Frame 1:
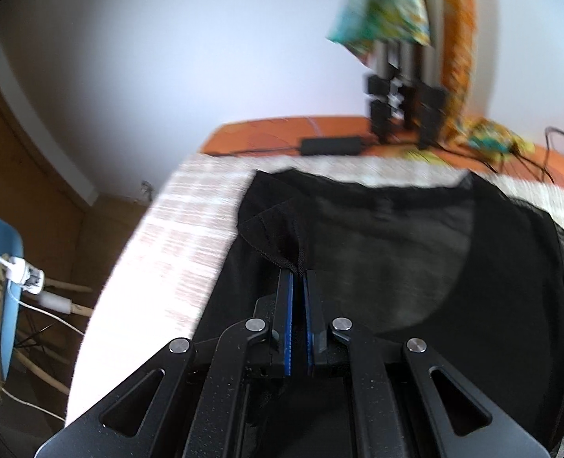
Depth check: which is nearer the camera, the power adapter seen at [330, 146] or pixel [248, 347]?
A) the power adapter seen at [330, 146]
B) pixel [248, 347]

B

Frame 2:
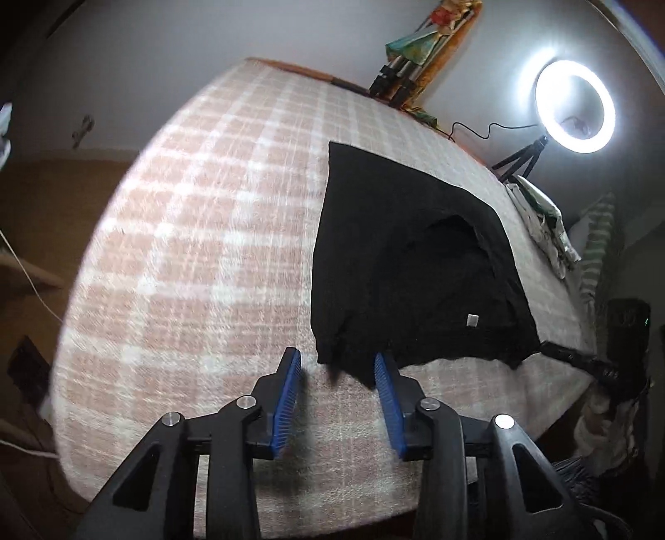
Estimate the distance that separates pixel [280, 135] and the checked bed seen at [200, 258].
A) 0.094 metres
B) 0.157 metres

B

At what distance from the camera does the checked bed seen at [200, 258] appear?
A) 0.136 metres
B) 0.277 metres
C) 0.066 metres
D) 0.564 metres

A

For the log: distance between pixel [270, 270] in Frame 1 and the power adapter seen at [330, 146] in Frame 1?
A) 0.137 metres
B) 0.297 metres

A

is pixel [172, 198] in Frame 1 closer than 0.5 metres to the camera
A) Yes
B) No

A

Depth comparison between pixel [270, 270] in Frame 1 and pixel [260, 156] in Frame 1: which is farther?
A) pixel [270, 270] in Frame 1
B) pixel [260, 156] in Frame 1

B

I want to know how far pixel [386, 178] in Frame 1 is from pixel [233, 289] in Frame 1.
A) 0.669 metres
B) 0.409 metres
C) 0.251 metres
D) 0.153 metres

D

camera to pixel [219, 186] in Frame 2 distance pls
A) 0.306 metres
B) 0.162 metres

B

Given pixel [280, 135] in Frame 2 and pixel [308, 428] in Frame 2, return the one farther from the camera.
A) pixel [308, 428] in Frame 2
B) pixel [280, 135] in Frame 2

B

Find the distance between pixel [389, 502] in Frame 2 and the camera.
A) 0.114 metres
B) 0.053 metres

A

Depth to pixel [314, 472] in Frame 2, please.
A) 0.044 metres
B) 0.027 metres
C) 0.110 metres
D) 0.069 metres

C

